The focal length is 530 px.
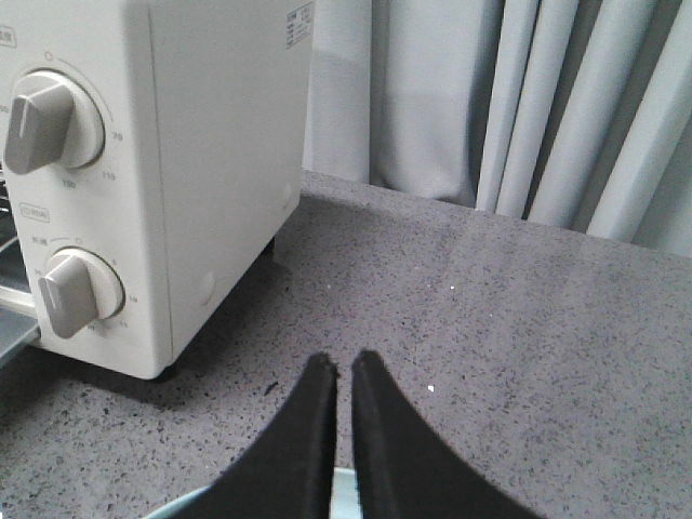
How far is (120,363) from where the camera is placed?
0.254 meters

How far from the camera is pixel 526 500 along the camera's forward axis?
25.8cm

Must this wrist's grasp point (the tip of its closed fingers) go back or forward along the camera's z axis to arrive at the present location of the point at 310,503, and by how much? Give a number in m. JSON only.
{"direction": "back", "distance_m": 0.054}

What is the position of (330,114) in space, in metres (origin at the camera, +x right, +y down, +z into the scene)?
(-0.020, -0.134, 0.529)

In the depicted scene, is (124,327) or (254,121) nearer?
(124,327)

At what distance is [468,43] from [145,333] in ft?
1.277

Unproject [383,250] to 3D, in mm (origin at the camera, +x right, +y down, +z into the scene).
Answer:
(28, 2, 442)

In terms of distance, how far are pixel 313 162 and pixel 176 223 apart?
34.4 cm

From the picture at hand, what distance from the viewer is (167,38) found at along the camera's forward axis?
19.1 cm

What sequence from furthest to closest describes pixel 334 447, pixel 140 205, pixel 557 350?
pixel 557 350 > pixel 140 205 > pixel 334 447

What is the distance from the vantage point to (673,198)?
20.49 inches

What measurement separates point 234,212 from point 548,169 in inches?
13.74

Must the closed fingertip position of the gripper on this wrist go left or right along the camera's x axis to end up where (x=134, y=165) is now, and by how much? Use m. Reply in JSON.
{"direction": "left", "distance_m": 0.080}

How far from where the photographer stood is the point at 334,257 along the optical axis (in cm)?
42.3

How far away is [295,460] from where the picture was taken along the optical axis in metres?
0.073

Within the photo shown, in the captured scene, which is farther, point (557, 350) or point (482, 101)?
point (482, 101)

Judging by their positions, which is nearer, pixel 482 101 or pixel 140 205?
pixel 140 205

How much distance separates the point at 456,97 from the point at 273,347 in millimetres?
317

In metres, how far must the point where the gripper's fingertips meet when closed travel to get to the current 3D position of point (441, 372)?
0.220

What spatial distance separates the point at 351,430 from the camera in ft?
0.356

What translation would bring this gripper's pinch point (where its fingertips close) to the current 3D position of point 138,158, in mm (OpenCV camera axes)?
(-78, -65, 79)

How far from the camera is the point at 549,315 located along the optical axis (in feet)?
1.284

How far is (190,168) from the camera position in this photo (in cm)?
23.1

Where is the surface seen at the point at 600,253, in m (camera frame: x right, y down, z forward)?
(0.225, 0.005, 0.480)

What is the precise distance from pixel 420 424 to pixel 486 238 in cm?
41.3

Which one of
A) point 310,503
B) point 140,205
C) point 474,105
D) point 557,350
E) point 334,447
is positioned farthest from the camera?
point 474,105

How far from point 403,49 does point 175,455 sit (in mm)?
413
